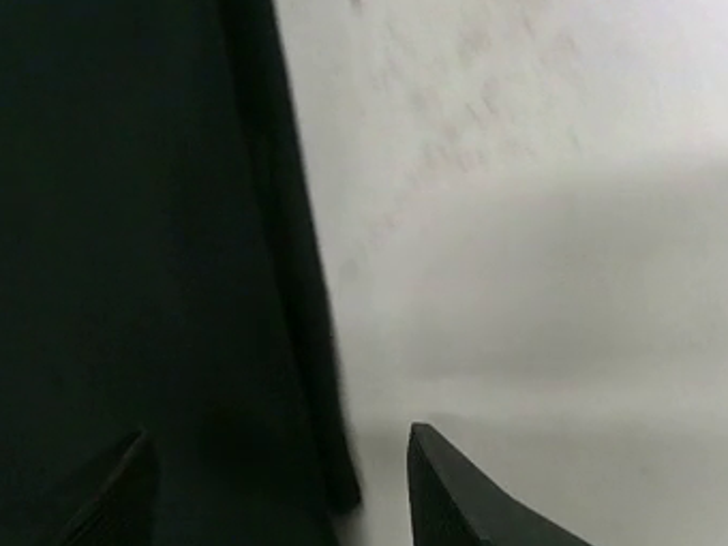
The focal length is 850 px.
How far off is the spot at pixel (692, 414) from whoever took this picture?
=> 14.0 cm
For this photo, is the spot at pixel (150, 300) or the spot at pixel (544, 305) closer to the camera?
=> the spot at pixel (544, 305)
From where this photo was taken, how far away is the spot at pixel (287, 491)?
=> 17.6 cm
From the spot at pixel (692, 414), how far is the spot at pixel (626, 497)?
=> 2.0 cm
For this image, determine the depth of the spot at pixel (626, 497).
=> 14.8 cm
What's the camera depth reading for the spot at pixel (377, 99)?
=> 15.4 cm
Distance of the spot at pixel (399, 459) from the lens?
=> 16.8 cm
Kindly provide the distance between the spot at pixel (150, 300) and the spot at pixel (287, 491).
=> 5.1 cm
